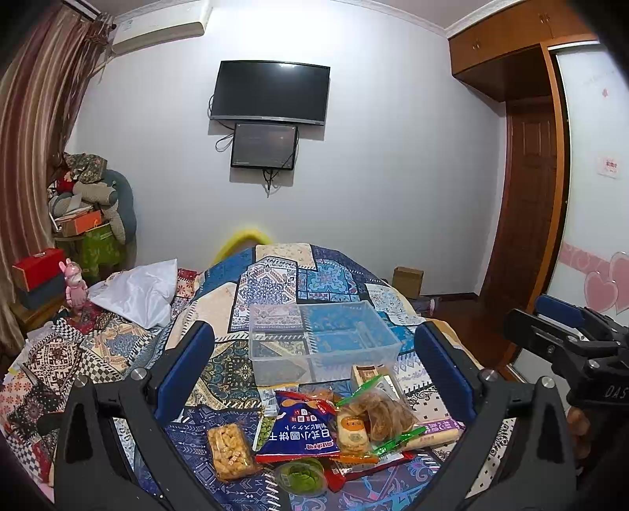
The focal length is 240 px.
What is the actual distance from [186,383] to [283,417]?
200mm

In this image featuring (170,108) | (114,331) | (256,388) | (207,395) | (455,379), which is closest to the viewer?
(455,379)

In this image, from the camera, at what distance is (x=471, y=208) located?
1.77m

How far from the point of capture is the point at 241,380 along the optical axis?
0.35 metres

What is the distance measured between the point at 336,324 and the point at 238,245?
1186 mm

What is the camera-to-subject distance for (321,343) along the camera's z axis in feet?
1.56

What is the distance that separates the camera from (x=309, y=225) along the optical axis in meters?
1.60

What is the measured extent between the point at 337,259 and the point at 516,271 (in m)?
1.78

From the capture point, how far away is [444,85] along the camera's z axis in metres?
1.41

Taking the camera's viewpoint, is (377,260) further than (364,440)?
Yes

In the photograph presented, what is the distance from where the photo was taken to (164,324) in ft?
2.40

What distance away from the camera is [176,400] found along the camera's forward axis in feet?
0.22

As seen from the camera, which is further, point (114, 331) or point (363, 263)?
point (363, 263)

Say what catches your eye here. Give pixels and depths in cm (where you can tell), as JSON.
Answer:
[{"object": "pink figurine", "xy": [74, 282]}, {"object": "blue bag", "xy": [300, 430], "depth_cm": 21.4}, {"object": "white pillow", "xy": [138, 291], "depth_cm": 78.0}, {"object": "green jelly cup", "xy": [300, 477]}, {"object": "empty clear plastic box", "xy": [320, 342]}, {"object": "wooden door", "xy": [526, 212]}]

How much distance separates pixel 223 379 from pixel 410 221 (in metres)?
1.68

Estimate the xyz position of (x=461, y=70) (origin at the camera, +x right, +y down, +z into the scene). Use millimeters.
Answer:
(1168, -1469, 1241)

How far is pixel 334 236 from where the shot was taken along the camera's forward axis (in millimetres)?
1658

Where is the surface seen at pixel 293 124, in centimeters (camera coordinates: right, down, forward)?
(-13.6, -80.2, 133.8)
